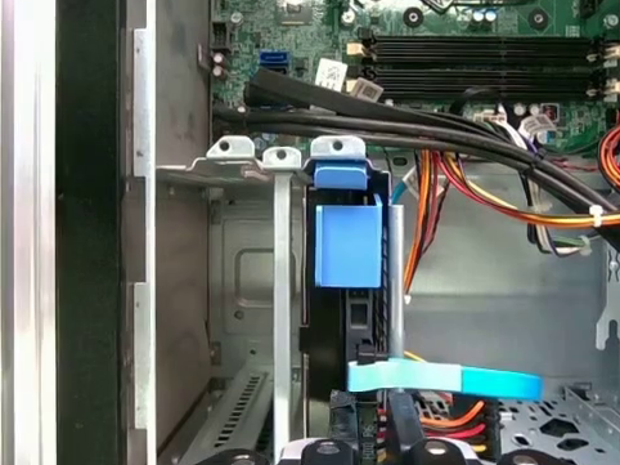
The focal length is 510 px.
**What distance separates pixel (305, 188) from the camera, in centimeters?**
roughly 16.9cm

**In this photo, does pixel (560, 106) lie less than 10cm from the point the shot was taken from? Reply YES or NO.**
NO

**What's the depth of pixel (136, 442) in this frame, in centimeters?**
roughly 16.0cm

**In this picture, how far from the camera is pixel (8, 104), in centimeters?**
roughly 33.2cm

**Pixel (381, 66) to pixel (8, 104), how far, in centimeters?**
roughly 23.8cm

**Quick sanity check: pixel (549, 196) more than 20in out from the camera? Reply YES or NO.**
NO

